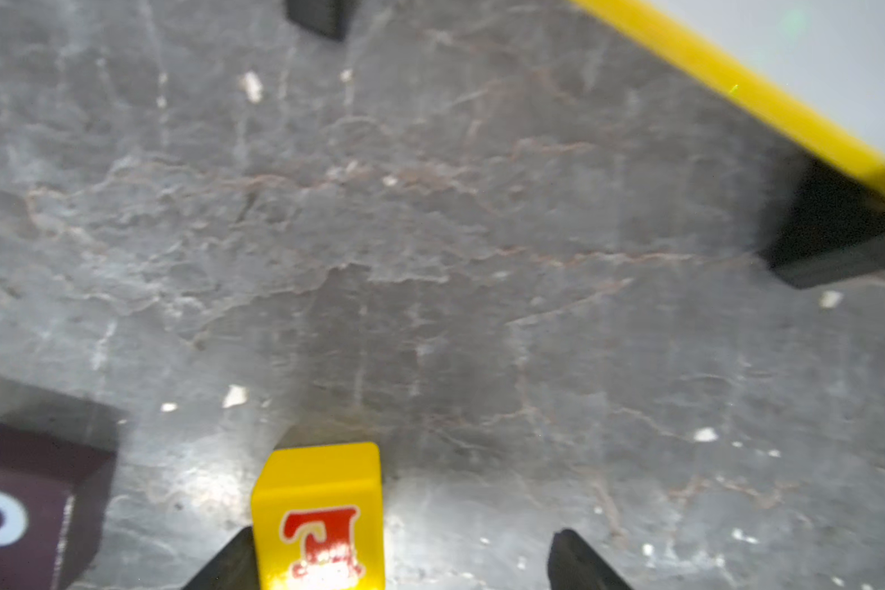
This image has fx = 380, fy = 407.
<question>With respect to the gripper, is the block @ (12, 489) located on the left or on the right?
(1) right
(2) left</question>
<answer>(2) left</answer>
